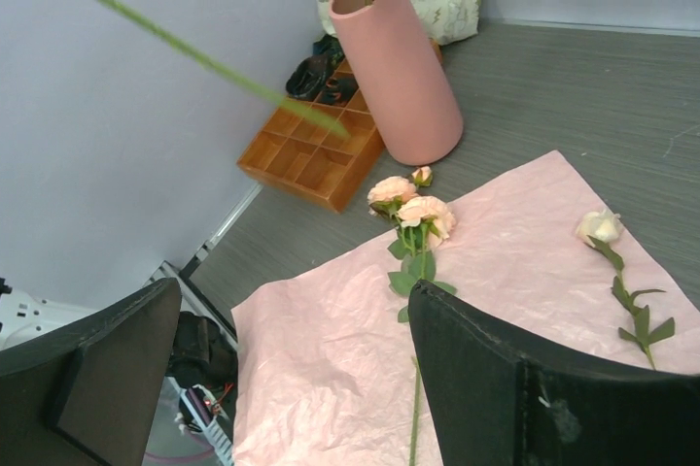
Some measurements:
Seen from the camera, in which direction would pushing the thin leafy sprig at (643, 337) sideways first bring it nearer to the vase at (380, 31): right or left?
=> left
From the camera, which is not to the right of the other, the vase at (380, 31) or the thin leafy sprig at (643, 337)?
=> the vase
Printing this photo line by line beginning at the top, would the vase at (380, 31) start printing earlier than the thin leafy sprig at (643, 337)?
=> yes
